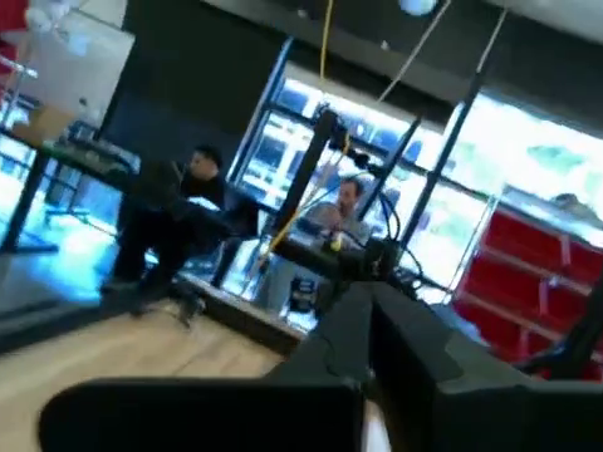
**Question:** I'm trying to tell which is farther from the camera, the spot at pixel (x=302, y=294) or the spot at pixel (x=528, y=43).
**Answer:** spot at pixel (x=528, y=43)

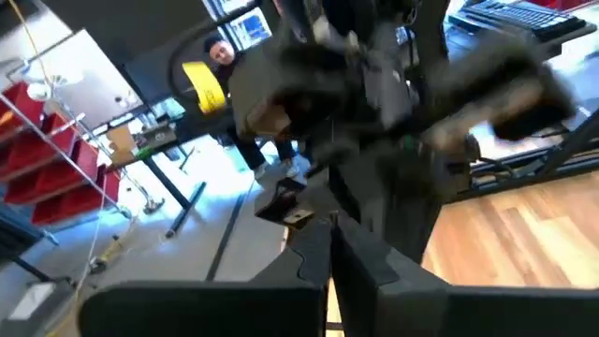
**Question:** I'm trying to tell which is farther from the camera, the spot at pixel (x=363, y=288) or the spot at pixel (x=50, y=212).
**Answer:** spot at pixel (x=50, y=212)

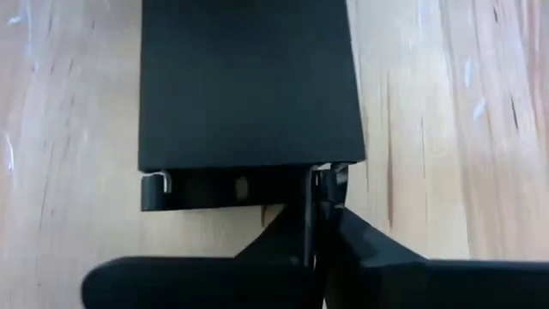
**Question:** I'm trying to tell which is farther from the camera, the spot at pixel (x=87, y=132) or the spot at pixel (x=484, y=57).
**Answer:** spot at pixel (x=484, y=57)

